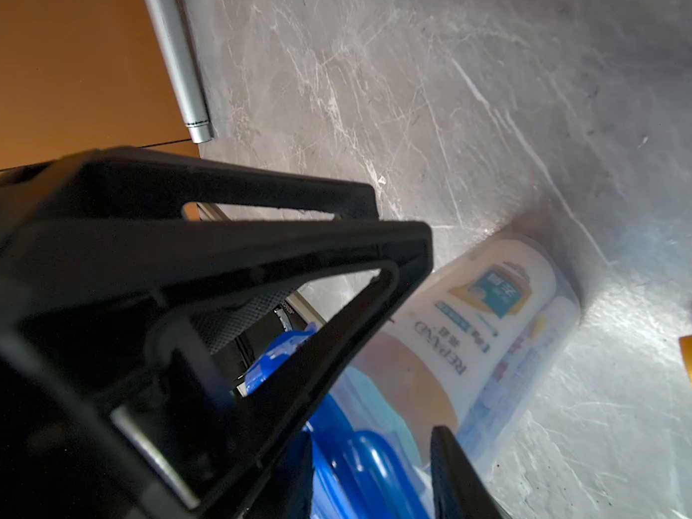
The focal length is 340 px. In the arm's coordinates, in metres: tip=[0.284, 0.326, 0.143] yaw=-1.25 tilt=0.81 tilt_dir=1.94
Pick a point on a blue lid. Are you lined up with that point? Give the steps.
Blue lid: pixel (360, 470)
Where the gripper would land if it went straight down: (388, 432)
Error right in the image ≈ 0.002 m
Error up in the image ≈ -0.002 m
Image right, in the arm's axes = (cos(yaw), sin(yaw)) = (cos(-1.25), sin(-1.25)) = (0.315, -0.949)
Image up, in the arm's axes = (-sin(yaw), cos(yaw)) = (0.949, 0.315)
Move = error right * image right + error up * image up = 0.002 * (0.315, -0.949) + (-0.002) * (0.949, 0.315) = (-0.001, -0.003) m
Goal = tip + move = (0.284, 0.326) + (-0.001, -0.003) = (0.283, 0.323) m
Length of the move = sqrt((-0.001)^2 + (-0.003)^2) = 0.003 m
Lined up (within 0.02 m)? 0.003 < 0.02, so yes
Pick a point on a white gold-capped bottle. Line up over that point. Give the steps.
White gold-capped bottle: pixel (474, 315)
Where the gripper would land if it went straight down: (388, 432)
Error right in the image ≈ -0.009 m (as if seen from straight overhead; perspective puts the point's pixel right of the landing spot)
Error up in the image ≈ 0.006 m
Image right, in the arm's axes = (cos(yaw), sin(yaw)) = (cos(-1.25), sin(-1.25)) = (0.315, -0.949)
Image up, in the arm's axes = (-sin(yaw), cos(yaw)) = (0.949, 0.315)
Move = error right * image right + error up * image up = -0.009 * (0.315, -0.949) + 0.006 * (0.949, 0.315) = (0.003, 0.010) m
Goal = tip + move = (0.284, 0.326) + (0.003, 0.010) = (0.287, 0.336) m
Length of the move = sqrt(0.003^2 + 0.010^2) = 0.010 m
Already lined up (within 0.02 m)? 0.010 < 0.02, so yes
